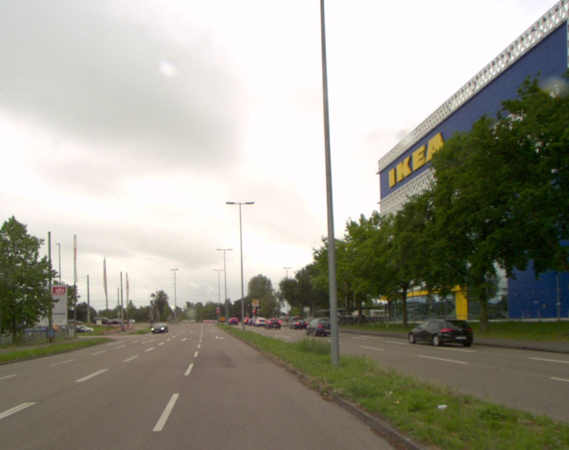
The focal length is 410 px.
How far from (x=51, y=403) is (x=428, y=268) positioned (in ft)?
95.2

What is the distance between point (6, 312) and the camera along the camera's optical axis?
27.1 metres

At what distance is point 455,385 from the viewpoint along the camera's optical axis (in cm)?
926

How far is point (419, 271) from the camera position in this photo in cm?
3293

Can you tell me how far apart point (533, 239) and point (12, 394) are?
28290mm

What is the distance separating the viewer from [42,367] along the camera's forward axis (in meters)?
14.9

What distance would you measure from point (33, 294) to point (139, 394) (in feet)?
84.2

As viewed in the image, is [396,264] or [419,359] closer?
[419,359]

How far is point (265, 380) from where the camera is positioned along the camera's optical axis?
10163 mm

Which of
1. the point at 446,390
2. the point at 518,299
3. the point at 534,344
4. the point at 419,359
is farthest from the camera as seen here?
the point at 518,299

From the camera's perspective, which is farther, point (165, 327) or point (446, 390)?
point (165, 327)

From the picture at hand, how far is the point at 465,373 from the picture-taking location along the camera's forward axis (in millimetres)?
11324

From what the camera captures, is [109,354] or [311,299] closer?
[109,354]

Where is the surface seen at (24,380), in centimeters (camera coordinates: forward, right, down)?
(1125, -829, 476)

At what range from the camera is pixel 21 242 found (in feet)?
96.5

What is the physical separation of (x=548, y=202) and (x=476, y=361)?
17.6 metres

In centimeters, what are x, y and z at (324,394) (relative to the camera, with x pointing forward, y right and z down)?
(761, 76, 322)

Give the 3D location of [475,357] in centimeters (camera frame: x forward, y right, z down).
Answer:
(1612, 698, 505)

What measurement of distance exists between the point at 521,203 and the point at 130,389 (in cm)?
2116

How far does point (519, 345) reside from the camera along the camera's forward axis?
2217 cm

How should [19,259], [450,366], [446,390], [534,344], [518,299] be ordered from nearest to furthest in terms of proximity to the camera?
[446,390] < [450,366] < [534,344] < [19,259] < [518,299]

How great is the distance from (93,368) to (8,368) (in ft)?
14.6

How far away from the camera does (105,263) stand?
56.6m
